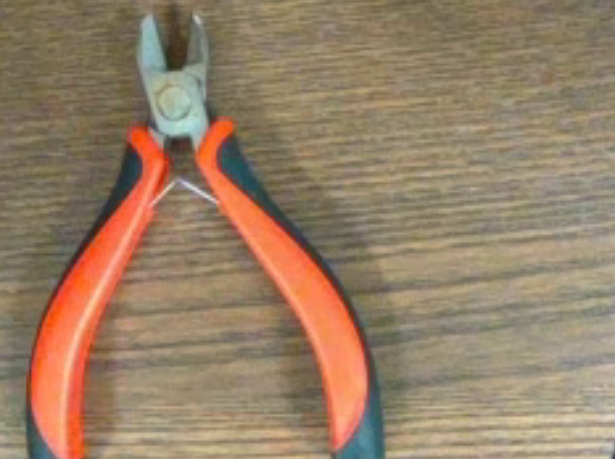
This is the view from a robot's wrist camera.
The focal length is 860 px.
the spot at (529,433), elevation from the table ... 0.0 cm
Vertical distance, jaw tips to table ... 9.9 cm
